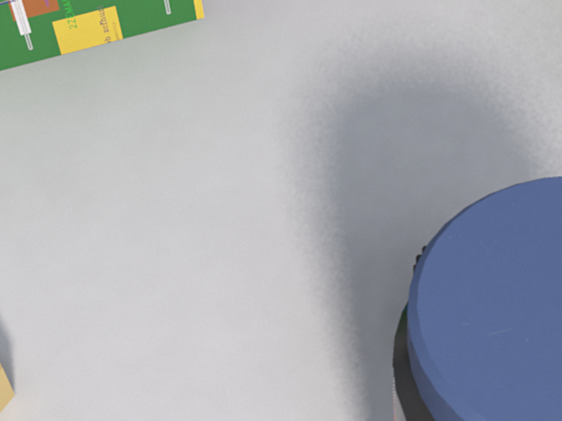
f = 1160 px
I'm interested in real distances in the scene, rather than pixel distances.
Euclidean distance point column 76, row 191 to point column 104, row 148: 2.6 cm.
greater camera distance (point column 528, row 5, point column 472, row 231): Point column 528, row 5.
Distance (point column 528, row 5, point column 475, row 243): 30.0 cm.
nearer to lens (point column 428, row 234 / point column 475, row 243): Point column 475, row 243.
